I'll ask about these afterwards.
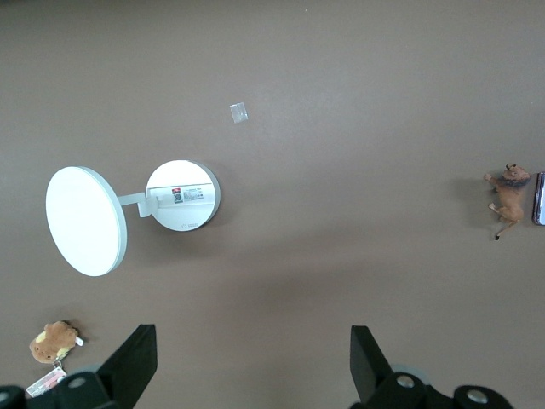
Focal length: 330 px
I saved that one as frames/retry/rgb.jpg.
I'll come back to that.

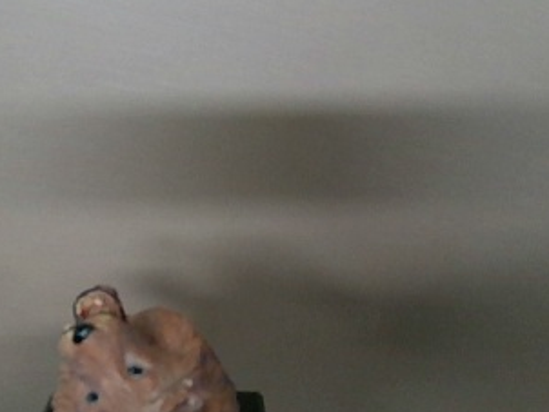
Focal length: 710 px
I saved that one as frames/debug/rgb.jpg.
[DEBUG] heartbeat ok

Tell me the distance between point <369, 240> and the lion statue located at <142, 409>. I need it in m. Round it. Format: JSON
{"answer_m": 0.12}
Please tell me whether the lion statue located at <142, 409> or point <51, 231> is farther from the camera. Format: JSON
{"answer": "point <51, 231>"}
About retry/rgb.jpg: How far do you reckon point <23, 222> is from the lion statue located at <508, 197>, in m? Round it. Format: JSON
{"answer_m": 0.82}
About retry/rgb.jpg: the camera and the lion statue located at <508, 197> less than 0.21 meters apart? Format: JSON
{"answer": false}
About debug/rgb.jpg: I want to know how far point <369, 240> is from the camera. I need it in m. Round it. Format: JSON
{"answer_m": 0.23}
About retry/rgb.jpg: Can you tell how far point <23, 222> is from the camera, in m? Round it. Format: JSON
{"answer_m": 0.60}
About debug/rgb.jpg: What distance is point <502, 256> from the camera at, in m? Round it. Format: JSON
{"answer_m": 0.23}
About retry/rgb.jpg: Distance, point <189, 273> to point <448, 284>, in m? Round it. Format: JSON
{"answer_m": 0.46}
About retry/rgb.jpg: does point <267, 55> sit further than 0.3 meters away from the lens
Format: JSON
{"answer": true}
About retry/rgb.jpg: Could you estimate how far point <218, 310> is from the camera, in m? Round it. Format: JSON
{"answer_m": 0.60}
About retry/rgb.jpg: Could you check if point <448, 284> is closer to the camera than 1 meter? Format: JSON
{"answer": true}
